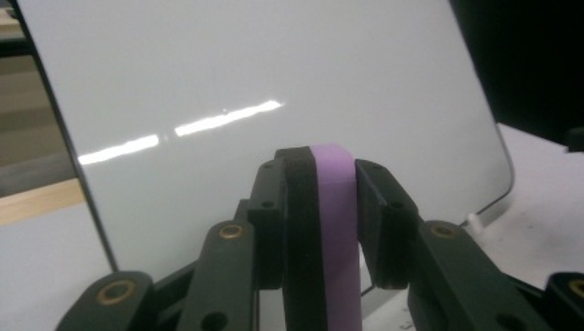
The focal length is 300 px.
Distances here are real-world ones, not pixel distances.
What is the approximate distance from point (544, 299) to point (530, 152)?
19.74 inches

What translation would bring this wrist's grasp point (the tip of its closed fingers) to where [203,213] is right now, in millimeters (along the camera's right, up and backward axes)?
(-67, -23, -79)

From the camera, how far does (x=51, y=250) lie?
292 millimetres

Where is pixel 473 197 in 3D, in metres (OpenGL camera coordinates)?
(0.186, -0.033, -0.305)

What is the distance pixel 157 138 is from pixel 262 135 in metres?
0.07

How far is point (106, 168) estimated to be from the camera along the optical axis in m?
0.17

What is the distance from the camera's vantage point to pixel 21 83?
1.03m

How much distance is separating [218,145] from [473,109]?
284mm

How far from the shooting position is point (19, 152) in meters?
1.13

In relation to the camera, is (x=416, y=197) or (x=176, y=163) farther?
(x=416, y=197)

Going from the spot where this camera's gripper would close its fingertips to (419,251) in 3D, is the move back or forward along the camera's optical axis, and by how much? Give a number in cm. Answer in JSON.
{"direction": "back", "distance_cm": 4.2}

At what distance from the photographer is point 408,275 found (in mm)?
79

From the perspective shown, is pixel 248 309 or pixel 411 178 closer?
pixel 248 309

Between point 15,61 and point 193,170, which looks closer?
point 193,170

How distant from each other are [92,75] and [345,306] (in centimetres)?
18.8

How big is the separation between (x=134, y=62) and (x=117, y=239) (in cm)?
10.9

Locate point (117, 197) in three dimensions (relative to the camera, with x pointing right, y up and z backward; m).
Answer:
(-0.102, -0.019, -0.174)

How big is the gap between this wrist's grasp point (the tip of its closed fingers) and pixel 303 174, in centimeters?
1.8

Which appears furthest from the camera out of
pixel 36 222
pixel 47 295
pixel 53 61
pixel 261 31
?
pixel 36 222

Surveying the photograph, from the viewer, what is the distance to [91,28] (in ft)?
0.59

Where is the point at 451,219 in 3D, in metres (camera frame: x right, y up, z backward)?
(0.153, -0.052, -0.286)

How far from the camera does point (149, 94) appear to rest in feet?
0.62

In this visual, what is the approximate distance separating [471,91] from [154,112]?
1.072 ft

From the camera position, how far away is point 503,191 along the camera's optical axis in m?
0.33

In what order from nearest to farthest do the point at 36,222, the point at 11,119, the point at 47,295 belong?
the point at 47,295
the point at 36,222
the point at 11,119

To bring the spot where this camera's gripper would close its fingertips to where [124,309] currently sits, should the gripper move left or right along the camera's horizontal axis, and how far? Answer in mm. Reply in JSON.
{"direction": "left", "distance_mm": 39}

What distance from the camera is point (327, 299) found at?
10.1 cm
